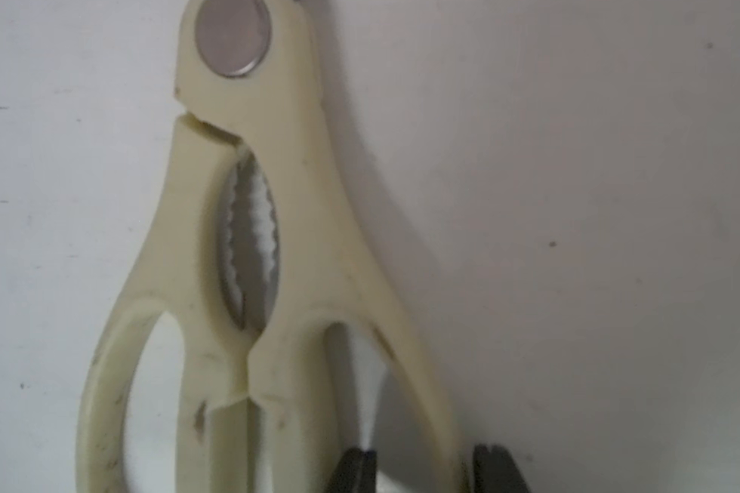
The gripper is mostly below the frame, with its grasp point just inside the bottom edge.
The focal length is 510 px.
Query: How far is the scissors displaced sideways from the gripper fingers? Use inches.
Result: left 1.2
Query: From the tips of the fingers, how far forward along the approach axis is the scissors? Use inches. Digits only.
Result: 1.0
